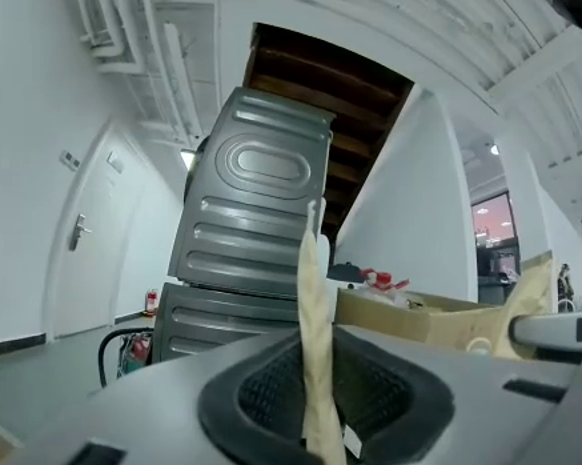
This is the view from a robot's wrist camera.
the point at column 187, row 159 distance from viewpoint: 240.2 cm
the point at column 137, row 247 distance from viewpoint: 248.1 cm
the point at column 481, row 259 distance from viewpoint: 100.7 cm
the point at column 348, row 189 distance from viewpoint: 201.7 cm
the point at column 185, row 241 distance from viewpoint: 61.7 cm
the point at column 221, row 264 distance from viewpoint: 62.7 cm
